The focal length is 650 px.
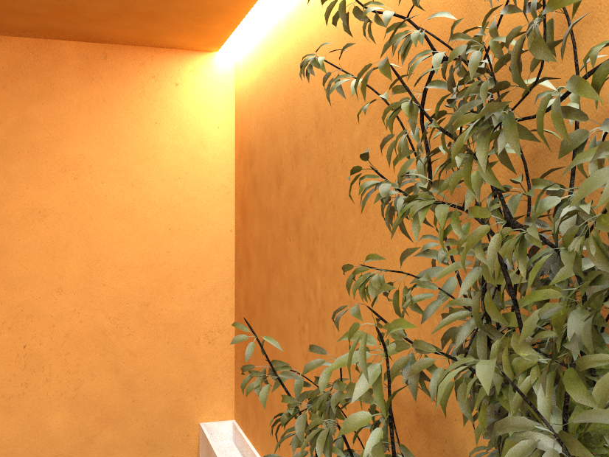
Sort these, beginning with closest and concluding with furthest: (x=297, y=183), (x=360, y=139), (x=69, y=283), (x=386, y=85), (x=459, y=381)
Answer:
(x=459, y=381)
(x=386, y=85)
(x=360, y=139)
(x=297, y=183)
(x=69, y=283)

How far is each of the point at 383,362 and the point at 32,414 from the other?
291cm

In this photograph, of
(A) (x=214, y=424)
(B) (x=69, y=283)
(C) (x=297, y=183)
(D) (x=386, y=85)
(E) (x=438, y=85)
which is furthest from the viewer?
(A) (x=214, y=424)

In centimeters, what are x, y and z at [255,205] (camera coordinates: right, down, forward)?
(-30, -14, 405)

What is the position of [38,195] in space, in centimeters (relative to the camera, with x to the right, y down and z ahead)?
(-173, -21, 421)

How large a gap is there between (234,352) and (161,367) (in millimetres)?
516

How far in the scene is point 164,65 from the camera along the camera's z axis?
445 centimetres

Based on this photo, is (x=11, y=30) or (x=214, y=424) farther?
(x=214, y=424)

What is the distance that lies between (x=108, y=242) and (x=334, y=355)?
86.5 inches

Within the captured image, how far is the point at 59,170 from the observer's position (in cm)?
425

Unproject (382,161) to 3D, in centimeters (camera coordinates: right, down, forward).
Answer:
(27, -23, 230)

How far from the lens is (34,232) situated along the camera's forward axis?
4.21 m

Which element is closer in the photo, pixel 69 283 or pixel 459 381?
pixel 459 381

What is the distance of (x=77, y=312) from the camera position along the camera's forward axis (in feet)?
14.1

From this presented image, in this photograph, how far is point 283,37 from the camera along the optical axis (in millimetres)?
3456

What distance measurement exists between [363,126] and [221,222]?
7.58 ft

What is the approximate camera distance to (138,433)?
444 centimetres

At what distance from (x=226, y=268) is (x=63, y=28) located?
1.89m

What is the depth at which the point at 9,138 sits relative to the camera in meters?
4.15

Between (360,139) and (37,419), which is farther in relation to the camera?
(37,419)

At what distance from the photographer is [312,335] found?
9.90 ft

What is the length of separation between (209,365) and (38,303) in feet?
4.00

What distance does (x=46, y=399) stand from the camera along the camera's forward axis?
425cm
